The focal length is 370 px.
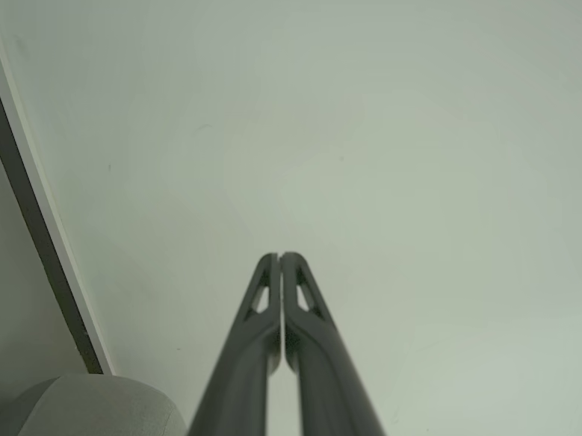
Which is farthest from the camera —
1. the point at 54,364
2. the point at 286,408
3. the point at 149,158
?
the point at 286,408

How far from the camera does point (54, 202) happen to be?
2.229 ft

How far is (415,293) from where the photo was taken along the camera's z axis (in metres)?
0.796

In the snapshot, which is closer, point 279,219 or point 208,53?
point 208,53

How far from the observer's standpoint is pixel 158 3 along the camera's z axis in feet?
1.748

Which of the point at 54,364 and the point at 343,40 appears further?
the point at 54,364

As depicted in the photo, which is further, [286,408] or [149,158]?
[286,408]

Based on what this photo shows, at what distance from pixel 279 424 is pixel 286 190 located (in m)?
0.659

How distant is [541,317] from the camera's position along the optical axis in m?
0.837

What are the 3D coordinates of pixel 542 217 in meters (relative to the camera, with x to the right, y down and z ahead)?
(0.483, 0.000, 0.714)

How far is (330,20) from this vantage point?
1.803ft

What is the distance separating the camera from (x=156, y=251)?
734 mm

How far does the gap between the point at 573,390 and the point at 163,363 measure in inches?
42.70

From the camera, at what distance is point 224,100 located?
1.965ft

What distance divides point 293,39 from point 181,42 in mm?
171

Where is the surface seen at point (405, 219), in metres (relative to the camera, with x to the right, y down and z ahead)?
(0.218, 0.004, 0.709)

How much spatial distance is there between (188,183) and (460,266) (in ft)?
1.873

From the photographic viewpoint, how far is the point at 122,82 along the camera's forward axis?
0.582m

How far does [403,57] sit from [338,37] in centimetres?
10.5

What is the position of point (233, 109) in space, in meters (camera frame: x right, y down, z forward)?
(-0.095, -0.179, 0.606)

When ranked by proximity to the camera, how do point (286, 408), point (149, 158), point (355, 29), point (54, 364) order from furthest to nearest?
point (286, 408) → point (54, 364) → point (149, 158) → point (355, 29)

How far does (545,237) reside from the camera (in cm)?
73.6

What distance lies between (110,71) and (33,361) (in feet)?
1.976
